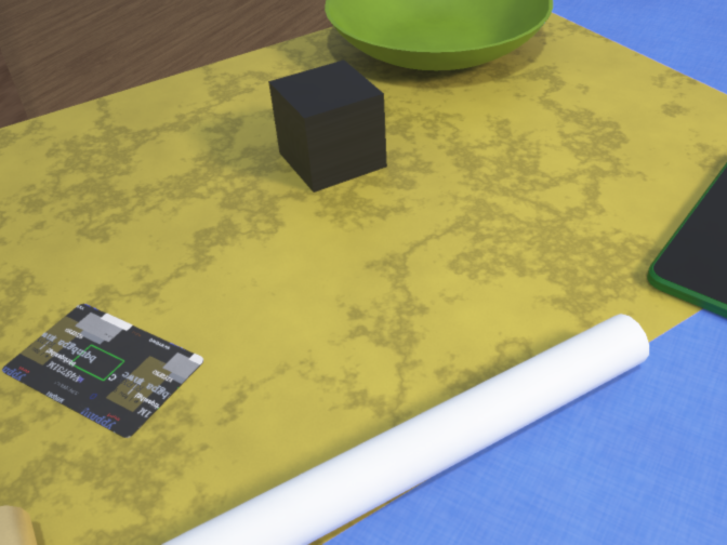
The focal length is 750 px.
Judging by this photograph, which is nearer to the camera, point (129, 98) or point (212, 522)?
point (212, 522)

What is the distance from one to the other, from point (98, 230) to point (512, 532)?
0.299 metres

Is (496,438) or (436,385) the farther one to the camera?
(436,385)

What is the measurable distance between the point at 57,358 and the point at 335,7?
370mm

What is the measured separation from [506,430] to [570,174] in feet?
0.710

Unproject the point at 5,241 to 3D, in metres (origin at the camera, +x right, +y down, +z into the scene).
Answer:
(-0.212, -0.018, 0.454)

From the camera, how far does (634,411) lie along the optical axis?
33.6cm

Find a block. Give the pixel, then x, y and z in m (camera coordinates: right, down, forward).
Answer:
[329, 124], at (-0.020, -0.088, 0.449)

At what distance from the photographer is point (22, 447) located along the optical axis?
34.1 cm

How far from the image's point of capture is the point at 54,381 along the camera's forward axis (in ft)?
1.208

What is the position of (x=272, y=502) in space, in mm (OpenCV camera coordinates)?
(-34, 87, 284)

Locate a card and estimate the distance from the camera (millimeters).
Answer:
[104, 369], 372 millimeters

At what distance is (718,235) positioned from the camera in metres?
0.409

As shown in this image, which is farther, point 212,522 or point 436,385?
point 436,385

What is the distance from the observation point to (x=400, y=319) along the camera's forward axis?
1.269ft

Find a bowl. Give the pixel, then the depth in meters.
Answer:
(437, 29), 0.632 meters

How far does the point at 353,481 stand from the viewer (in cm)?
29.0

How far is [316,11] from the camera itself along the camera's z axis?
273.9 centimetres

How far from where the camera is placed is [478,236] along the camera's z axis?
1.420 feet

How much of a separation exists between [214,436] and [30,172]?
0.881 ft
